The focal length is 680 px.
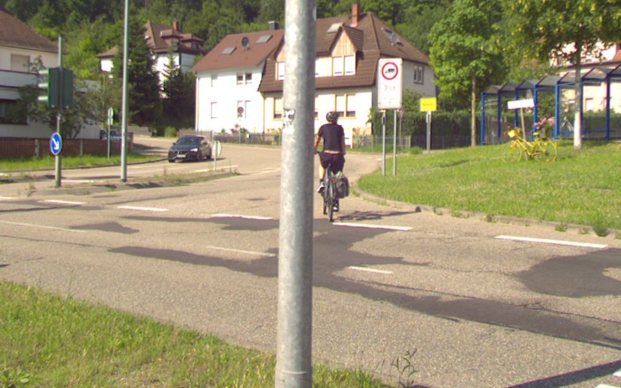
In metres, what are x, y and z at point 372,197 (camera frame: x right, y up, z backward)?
(1.43, -0.06, -15.69)

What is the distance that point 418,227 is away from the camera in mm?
10382

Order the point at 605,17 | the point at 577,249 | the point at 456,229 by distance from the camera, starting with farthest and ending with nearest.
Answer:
1. the point at 605,17
2. the point at 456,229
3. the point at 577,249

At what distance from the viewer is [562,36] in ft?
67.4

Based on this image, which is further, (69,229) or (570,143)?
(570,143)

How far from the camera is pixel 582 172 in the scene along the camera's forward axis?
49.4 feet

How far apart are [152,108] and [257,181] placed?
55.4 m

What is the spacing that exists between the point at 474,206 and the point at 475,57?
1716 cm

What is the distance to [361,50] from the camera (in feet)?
175

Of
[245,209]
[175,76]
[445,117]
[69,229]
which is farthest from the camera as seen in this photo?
[175,76]

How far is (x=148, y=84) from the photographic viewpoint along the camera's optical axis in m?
73.5

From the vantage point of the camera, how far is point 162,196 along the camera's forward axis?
56.2 ft

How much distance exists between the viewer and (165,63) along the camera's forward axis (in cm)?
7784

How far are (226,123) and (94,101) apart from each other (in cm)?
2195

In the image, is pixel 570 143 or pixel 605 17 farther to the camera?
pixel 570 143

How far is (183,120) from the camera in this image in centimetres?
7906

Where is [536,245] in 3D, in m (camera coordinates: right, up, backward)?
(2.82, -0.61, -8.55)

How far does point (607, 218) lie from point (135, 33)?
226ft

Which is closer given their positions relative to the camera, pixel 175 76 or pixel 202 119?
pixel 202 119

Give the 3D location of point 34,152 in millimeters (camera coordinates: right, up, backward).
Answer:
(-15025, 2240, -36398)

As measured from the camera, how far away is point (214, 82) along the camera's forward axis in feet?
206

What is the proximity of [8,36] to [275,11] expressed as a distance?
47.9m

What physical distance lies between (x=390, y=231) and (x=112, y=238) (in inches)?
161
